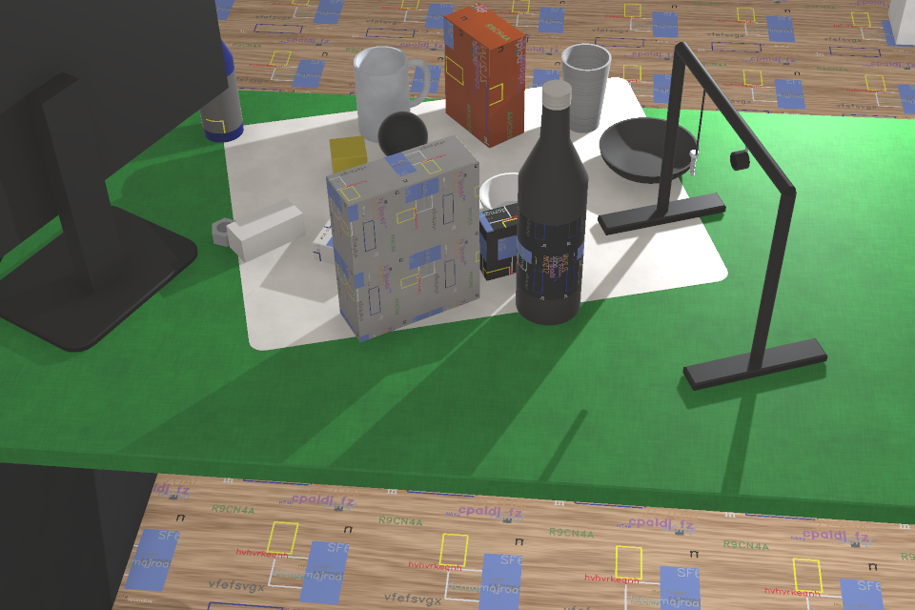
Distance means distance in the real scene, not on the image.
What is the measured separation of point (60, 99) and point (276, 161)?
1.334 ft

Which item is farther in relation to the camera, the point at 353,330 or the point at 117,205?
the point at 117,205

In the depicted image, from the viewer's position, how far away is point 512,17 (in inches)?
136.48

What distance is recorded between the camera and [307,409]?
145.3cm

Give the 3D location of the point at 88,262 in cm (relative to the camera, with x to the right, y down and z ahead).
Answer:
(-42.8, -4.9, 154.9)

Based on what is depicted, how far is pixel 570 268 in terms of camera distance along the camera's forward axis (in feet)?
4.888

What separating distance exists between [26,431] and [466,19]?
0.759 metres

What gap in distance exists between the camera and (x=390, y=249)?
1456 mm

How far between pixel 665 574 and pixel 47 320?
112.8cm

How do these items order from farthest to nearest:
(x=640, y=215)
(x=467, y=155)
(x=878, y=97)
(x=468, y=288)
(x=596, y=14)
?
(x=596, y=14), (x=878, y=97), (x=640, y=215), (x=468, y=288), (x=467, y=155)

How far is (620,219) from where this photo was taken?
1.660 m

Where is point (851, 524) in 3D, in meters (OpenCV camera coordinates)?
(0.669, 0.373, 2.265)

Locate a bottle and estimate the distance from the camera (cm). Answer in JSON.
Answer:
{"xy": [551, 217], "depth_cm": 143.2}

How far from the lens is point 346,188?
140.8cm

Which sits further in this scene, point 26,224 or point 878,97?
point 878,97

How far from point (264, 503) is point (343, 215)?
1028 millimetres

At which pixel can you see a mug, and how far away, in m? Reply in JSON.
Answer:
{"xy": [384, 86], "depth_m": 1.741}

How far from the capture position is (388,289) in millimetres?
1493

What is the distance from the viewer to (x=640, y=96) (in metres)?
3.197
